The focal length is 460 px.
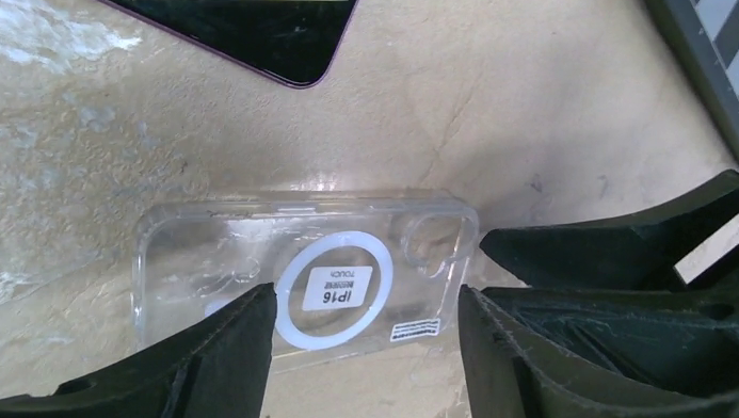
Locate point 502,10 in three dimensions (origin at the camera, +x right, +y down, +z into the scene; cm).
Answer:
(5.7, -8.5, 19.5)

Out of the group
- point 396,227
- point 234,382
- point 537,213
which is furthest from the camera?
point 537,213

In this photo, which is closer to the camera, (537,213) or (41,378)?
(41,378)

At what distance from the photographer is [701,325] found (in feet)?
0.46

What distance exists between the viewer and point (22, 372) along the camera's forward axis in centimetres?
15.1

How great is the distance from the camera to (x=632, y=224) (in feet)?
0.68

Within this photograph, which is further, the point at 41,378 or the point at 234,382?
the point at 41,378

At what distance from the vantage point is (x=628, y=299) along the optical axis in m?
0.16

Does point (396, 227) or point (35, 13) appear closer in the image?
point (35, 13)

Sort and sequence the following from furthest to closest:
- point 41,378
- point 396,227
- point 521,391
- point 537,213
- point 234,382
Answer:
point 537,213
point 396,227
point 41,378
point 234,382
point 521,391

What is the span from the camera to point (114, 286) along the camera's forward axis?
155 millimetres

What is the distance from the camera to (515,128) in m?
0.23

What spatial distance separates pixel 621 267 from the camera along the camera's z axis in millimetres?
213

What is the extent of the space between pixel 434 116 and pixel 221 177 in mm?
92

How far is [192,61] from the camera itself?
0.466ft

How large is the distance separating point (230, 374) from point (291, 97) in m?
0.10

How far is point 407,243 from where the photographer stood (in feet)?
0.72

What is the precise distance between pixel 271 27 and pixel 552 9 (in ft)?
0.46

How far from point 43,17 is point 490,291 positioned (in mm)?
165

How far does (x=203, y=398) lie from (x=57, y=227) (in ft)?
0.28

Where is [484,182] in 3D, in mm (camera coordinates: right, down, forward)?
(59, -13, 230)

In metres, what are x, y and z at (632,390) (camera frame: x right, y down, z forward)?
(0.039, 0.027, 0.065)

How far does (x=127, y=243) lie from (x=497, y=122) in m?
0.16
